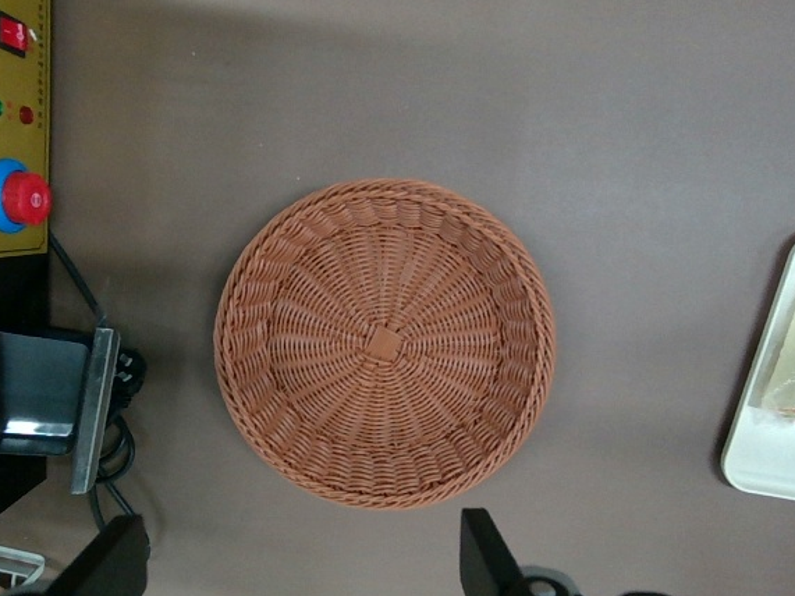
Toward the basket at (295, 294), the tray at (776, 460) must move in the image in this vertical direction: up.
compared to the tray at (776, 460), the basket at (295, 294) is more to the left in this shot.
